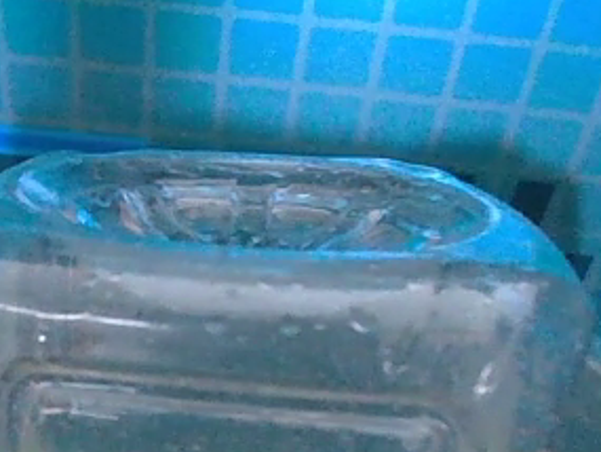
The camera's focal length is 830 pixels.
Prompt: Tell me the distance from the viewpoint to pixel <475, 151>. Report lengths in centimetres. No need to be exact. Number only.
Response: 45

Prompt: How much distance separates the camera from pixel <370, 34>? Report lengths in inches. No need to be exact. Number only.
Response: 16

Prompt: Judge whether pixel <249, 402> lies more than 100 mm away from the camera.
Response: No

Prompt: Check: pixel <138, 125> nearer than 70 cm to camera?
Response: Yes

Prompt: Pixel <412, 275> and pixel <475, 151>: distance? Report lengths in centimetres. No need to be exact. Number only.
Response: 40

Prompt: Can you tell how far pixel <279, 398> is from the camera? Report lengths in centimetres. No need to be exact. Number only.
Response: 6

